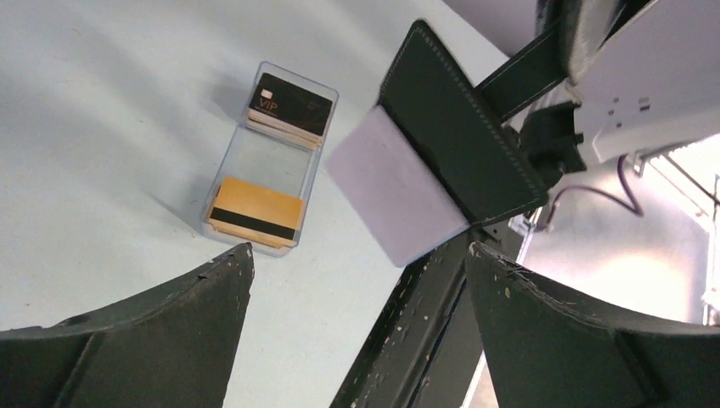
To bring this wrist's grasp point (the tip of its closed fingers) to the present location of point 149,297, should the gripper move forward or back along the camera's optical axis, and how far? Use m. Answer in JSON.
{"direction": "back", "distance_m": 0.060}

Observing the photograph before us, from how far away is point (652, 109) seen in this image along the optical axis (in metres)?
0.373

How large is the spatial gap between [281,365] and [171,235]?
6.82 inches

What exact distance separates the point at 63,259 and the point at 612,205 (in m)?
0.788

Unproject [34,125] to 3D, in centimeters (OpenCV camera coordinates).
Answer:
(-32.5, -7.8, 35.8)

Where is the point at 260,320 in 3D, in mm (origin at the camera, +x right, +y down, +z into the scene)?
(-107, 120, 379)

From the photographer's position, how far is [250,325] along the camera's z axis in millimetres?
374

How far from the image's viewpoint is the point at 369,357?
408 millimetres

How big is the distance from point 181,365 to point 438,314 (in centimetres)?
40.1

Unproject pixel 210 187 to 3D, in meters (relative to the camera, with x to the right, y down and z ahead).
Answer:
(-0.168, -0.019, 0.402)

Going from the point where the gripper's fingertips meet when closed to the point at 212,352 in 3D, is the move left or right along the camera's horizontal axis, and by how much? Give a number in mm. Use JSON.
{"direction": "left", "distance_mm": 43}

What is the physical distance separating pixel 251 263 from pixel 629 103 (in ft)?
1.422

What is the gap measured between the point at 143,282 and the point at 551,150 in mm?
463

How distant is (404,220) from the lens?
0.212 m

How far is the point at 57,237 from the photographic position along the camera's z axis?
0.336 meters

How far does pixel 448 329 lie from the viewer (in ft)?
1.478

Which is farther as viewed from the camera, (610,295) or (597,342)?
(610,295)

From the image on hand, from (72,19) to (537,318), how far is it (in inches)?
21.13

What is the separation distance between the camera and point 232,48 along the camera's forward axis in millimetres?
466

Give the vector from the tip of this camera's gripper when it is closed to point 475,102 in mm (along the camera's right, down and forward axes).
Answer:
(52, -64, 13)

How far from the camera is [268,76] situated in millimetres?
409

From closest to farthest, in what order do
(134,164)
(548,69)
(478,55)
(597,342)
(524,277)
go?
(597,342)
(524,277)
(548,69)
(134,164)
(478,55)

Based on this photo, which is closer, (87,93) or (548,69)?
(548,69)

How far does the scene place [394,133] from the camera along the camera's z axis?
7.97 inches

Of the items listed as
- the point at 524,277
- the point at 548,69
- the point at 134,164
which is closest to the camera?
the point at 524,277

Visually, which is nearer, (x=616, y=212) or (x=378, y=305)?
(x=378, y=305)

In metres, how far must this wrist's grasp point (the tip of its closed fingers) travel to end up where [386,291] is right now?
0.305
